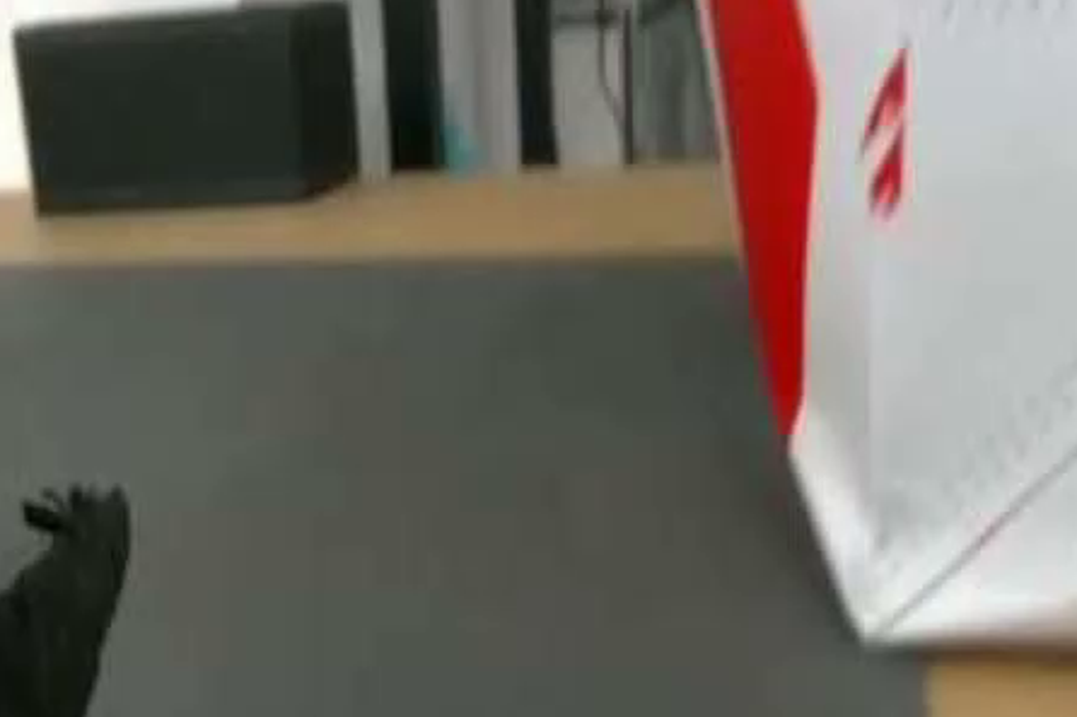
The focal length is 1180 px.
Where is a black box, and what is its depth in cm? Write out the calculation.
Location: (167, 105)
Edge pixels: (25, 120), (352, 96)
Size in pixels = √((352 − 25)² + (120 − 96)²) = 328 px
Actual size ≈ 22.3 cm
Depth = focal length × actual size / size in pixels = 1180 × 22.3 / 328 = 80.2 cm
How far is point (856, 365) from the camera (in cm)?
24.1
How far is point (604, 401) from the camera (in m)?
0.425
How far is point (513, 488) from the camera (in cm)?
36.1
